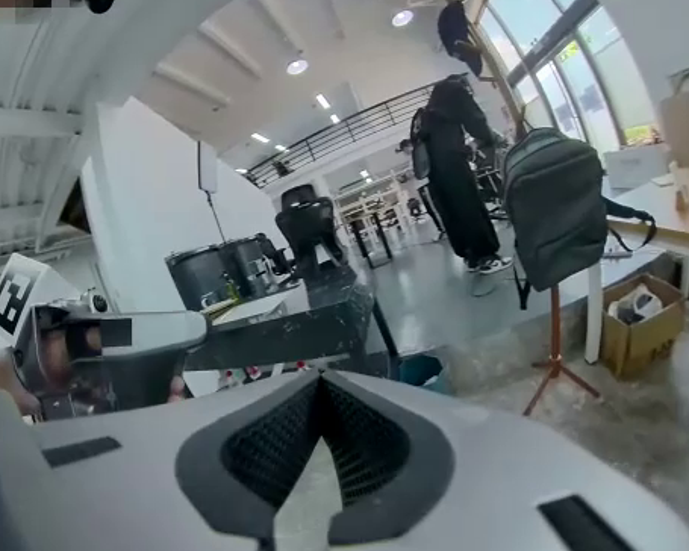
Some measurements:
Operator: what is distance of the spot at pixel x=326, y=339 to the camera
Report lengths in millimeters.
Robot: It's 620 mm away.
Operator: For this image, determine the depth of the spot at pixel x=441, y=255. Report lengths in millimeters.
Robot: Roughly 2585 mm from the viewpoint.
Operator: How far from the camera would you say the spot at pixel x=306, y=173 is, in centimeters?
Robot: 596.5 cm from the camera.
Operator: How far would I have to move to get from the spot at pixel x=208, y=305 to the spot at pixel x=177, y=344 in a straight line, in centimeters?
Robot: About 124.1 cm, straight-line.
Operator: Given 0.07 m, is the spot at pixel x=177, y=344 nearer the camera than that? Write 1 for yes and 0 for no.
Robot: 0
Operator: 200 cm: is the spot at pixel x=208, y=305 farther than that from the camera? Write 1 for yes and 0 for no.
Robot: 0
